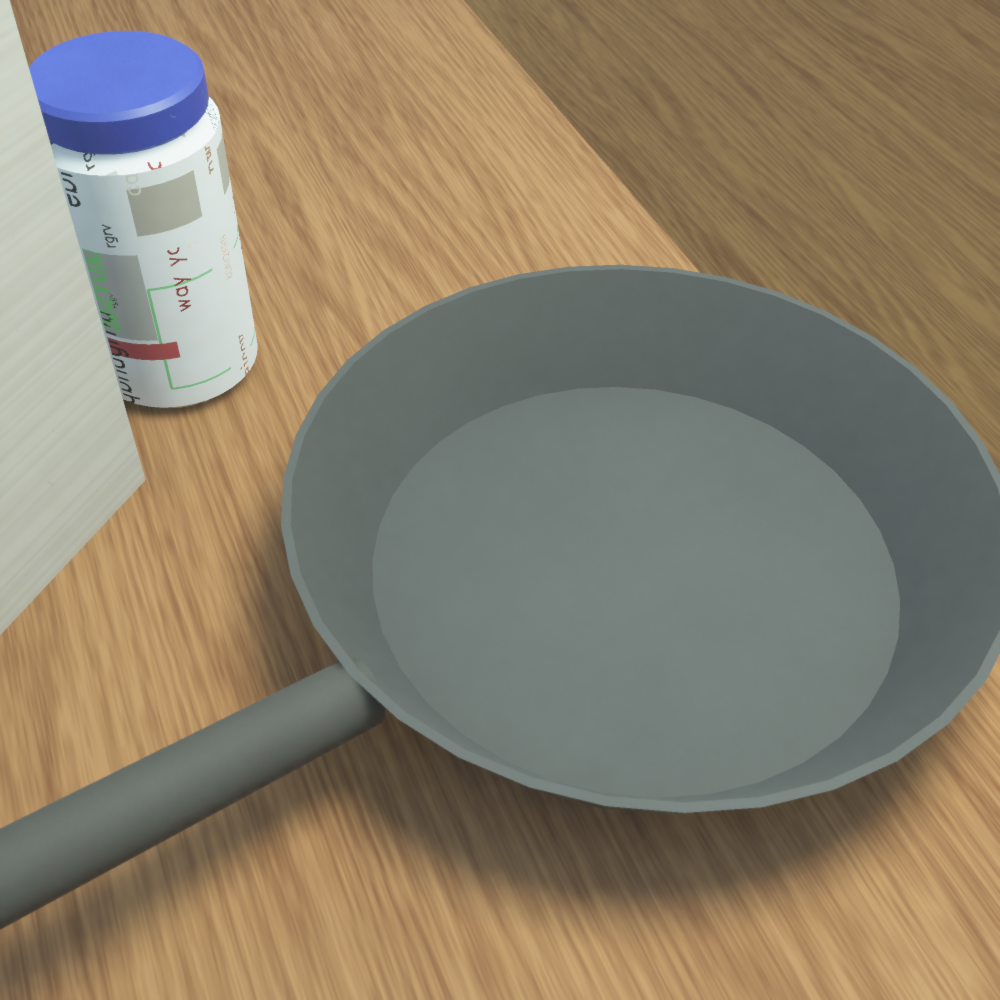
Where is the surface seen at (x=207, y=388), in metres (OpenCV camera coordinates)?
(-0.115, -0.044, 0.477)

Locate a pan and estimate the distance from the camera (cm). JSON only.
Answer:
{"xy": [602, 562], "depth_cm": 43.0}

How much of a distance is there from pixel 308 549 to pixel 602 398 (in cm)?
15.5

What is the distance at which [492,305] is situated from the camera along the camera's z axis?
1.551 feet

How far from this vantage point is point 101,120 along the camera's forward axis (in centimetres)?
38.9

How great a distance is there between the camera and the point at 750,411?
1.584 ft

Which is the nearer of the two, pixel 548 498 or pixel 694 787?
pixel 694 787

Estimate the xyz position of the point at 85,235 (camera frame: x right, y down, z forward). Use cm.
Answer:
(-14.4, -9.2, 42.1)

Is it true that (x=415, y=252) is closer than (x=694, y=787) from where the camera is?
No

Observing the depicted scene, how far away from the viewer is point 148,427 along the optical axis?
47.8 centimetres

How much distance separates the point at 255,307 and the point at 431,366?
11.0cm

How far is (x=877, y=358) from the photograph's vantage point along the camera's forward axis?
451mm

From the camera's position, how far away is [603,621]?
41.2 centimetres

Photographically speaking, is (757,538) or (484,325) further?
(484,325)

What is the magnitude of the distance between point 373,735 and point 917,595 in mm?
190

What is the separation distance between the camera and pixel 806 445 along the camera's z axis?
1.547 feet

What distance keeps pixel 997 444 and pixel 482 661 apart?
52.84 inches

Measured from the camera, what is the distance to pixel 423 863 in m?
0.36
